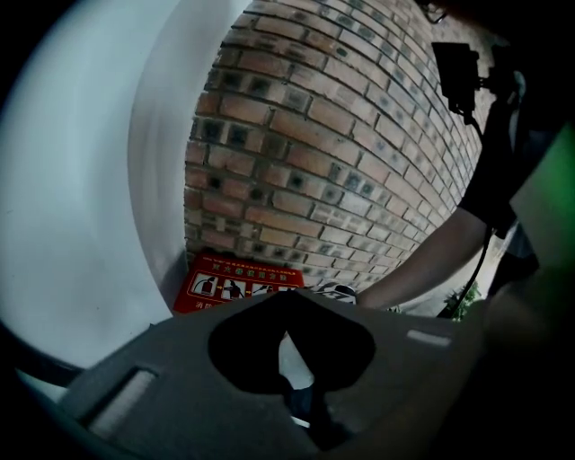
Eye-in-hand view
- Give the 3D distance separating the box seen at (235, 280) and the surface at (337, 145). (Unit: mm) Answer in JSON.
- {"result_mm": 459}
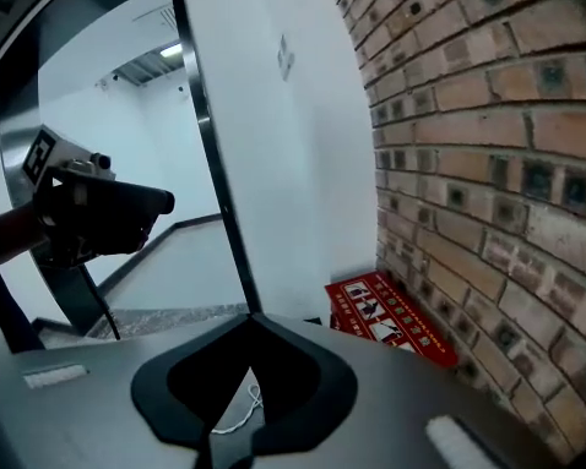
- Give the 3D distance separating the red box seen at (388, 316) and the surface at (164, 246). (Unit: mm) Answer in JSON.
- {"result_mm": 3404}
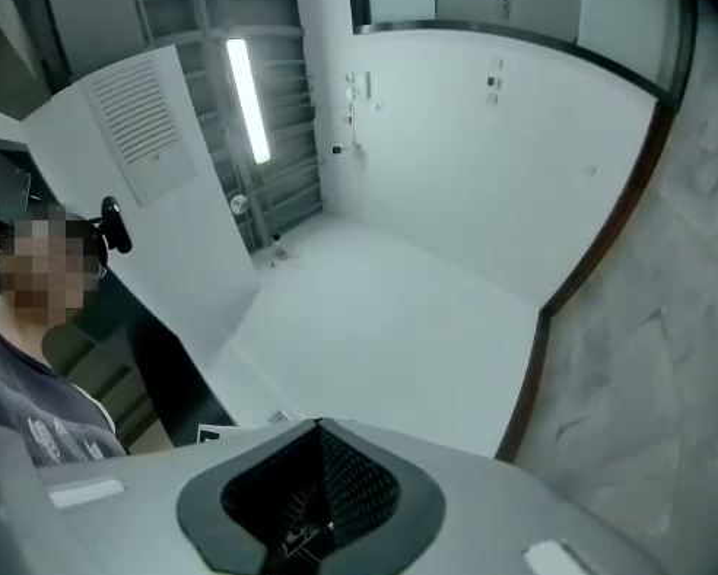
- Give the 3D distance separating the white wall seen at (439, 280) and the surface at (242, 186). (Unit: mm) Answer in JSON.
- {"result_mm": 2406}
